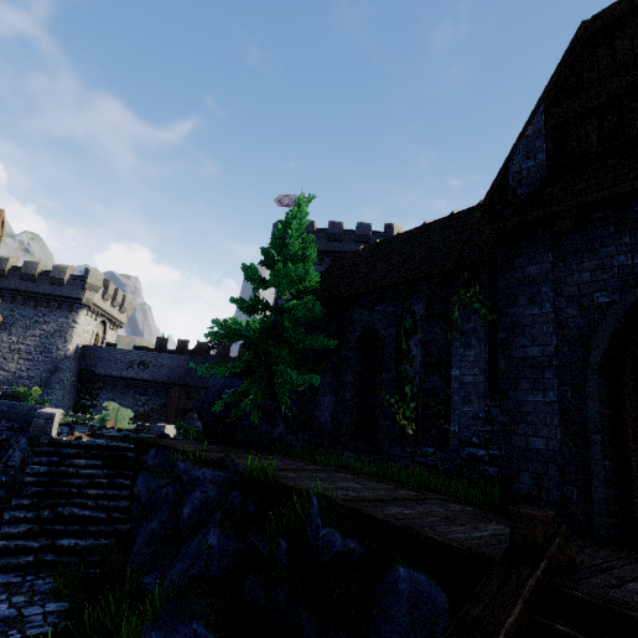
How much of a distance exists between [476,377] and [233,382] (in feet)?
26.9

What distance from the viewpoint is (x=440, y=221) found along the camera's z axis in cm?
1499

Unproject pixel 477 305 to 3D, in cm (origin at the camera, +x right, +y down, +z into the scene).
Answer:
(433, -38, 1100)

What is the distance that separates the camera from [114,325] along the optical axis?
43.4 metres

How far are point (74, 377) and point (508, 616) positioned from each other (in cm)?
3957

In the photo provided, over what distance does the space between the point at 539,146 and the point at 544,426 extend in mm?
5212

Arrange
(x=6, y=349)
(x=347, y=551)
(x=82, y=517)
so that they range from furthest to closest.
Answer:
(x=6, y=349) → (x=82, y=517) → (x=347, y=551)

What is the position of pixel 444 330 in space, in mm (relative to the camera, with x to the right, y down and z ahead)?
(3734, 329, 12009)

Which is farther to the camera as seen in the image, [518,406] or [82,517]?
[82,517]

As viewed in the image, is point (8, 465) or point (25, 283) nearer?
point (8, 465)

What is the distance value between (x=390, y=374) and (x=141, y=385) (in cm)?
2985

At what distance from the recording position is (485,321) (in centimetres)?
1085

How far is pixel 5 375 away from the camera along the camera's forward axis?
33611 millimetres

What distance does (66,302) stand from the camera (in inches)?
1409

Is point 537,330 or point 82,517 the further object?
point 82,517

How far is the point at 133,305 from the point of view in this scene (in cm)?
4631

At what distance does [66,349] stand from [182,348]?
9.95 metres

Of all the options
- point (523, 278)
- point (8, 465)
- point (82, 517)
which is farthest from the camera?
point (8, 465)

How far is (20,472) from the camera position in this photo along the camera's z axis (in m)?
9.16

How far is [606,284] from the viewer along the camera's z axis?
20.7ft

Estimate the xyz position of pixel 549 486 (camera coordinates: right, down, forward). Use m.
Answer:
(3.52, 2.56, 6.23)

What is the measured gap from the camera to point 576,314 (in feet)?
21.4

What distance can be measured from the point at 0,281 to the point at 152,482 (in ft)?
123
